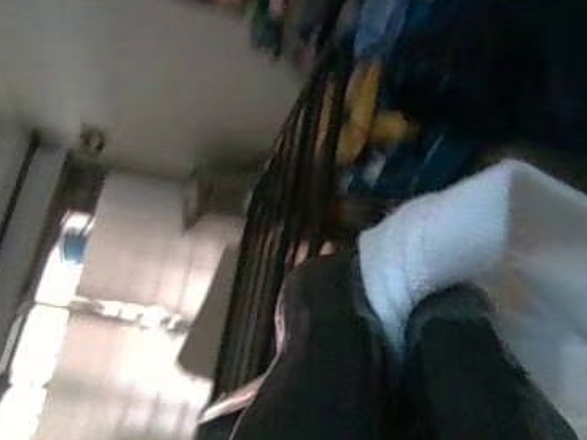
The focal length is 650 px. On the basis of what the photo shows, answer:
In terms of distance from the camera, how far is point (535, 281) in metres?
0.098

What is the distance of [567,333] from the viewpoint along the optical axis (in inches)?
4.11

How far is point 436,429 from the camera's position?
6.2cm

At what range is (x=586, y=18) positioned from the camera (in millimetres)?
796

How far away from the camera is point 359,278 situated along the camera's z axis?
0.259ft

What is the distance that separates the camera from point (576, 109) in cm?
86.0

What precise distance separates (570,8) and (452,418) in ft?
2.794

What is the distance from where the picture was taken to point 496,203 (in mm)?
85

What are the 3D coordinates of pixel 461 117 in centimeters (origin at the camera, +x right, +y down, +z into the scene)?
(24.8, -15.2, 93.9)

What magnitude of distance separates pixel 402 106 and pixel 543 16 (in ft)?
0.826

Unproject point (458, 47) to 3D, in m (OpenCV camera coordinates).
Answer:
(0.220, -0.230, 0.850)

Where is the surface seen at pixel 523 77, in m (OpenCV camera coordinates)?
(0.309, -0.192, 0.849)

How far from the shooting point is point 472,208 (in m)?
0.084

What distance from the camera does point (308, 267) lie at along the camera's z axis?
0.082 m

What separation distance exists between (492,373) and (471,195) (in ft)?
0.094
